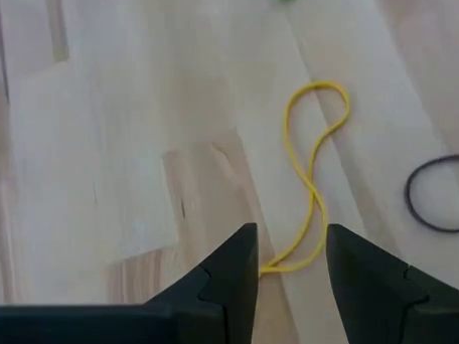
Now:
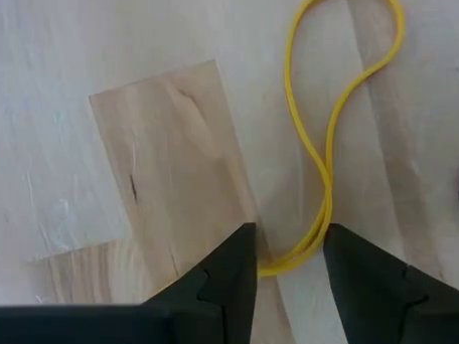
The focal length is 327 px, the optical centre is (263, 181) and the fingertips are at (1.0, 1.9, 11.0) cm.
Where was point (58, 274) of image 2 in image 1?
[126, 274]
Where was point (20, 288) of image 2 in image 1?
[95, 286]
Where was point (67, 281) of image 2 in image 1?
[132, 279]
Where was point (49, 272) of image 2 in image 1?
[120, 272]
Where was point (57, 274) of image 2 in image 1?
[125, 274]
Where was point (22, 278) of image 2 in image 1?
[98, 278]
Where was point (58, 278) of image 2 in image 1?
[125, 277]
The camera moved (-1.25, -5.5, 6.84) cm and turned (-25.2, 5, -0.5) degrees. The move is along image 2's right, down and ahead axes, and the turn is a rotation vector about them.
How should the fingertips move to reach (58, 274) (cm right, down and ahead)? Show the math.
In image 1: (126, 274)
Lens distortion: small
Corrected for the turn = (126, 274) rotated by (25.2, -5, 0.5) degrees = (95, 127)
Parallax in y = 127 - 274 = -147 px
Pixels from centre = 127 - 181 = -54 px
Depth = (focal length * move down - pixels from centre * move ahead) / parallax = (327 * (-5.5) - (-54) * 6.84) / (-147) = (-1798.5 - (-369.36)) / (-147) = -1429.14 / (-147) = 9.7 cm
Right of the camera = (x - centre x) * depth / focal length = (58 - 263) * 9.7 / 327 = -6.1 cm
Down from the camera = (y - centre y) * depth / focal length = (274 - 181) * 9.7 / 327 = 2.8 cm
Offset = (right, down, depth) - fingertips = (-6.1, 2.8, 9.7) - (1.0, 1.9, 11.0) = (-7.1, 0.9, -1.3) cm
Between the fingers? no
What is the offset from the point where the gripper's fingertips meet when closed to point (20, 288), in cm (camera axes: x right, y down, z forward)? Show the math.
In image 1: (95, 286)
Lens distortion: small
Corrected for the turn = (95, 286) rotated by (25.2, -5, 0.5) degrees = (64, 138)
Parallax in y = 138 - 288 = -150 px
Pixels from centre = 138 - 181 = -43 px
Depth = (focal length * move down - pixels from centre * move ahead) / parallax = (327 * (-5.5) - (-43) * 6.84) / (-150) = (-1798.5 - (-294.12)) / (-150) = -1504.38 / (-150) = 10.0 cm
Right of the camera = (x - centre x) * depth / focal length = (20 - 263) * 10.0 / 327 = -7.4 cm
Down from the camera = (y - centre y) * depth / focal length = (288 - 181) * 10.0 / 327 = 3.3 cm
Offset = (right, down, depth) - fingertips = (-7.4, 3.3, 10.0) - (1.0, 1.9, 11.0) = (-8.4, 1.4, -1.0) cm
Between the fingers? no
